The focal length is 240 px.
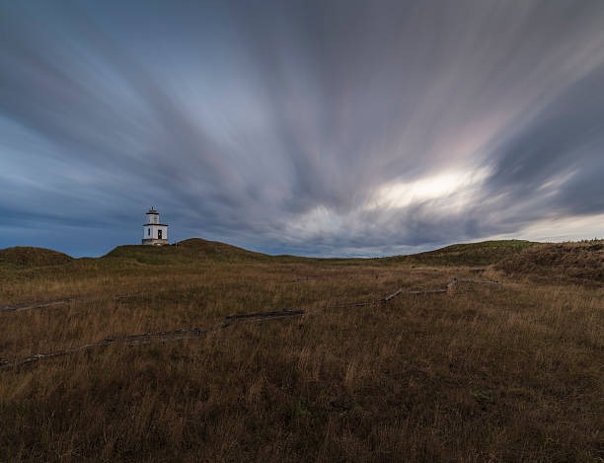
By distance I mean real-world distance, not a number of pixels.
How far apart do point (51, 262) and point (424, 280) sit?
51408 mm

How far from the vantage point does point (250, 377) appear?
15.8 ft

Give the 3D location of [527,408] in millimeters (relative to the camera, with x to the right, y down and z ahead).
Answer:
(3870, 3032, 4070)

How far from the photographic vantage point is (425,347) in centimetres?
630

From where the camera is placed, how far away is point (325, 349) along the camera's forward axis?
596cm

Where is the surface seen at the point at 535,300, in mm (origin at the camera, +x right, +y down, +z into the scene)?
(11218, 3320, 11398)

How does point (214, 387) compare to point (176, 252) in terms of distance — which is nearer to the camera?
point (214, 387)

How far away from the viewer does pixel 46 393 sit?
4.12 m

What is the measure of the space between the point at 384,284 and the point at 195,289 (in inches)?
476

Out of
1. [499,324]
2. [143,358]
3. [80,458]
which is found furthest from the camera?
[499,324]

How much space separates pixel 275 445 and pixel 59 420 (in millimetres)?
3383

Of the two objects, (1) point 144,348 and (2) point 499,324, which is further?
(2) point 499,324

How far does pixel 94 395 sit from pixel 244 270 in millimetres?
24493

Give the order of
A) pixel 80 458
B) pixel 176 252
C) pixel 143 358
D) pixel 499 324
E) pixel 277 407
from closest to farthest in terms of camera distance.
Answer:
pixel 80 458 < pixel 277 407 < pixel 143 358 < pixel 499 324 < pixel 176 252

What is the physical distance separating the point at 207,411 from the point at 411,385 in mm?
3751

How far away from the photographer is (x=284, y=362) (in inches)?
211

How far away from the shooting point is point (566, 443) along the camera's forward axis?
3354 mm

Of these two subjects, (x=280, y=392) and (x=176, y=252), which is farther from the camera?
(x=176, y=252)

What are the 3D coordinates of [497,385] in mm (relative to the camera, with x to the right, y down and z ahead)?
(3975, 3124, 4812)

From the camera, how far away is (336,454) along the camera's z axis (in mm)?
3096

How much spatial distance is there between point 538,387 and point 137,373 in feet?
26.8

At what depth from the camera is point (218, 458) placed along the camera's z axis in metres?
2.88

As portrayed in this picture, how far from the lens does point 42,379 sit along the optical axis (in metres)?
4.40
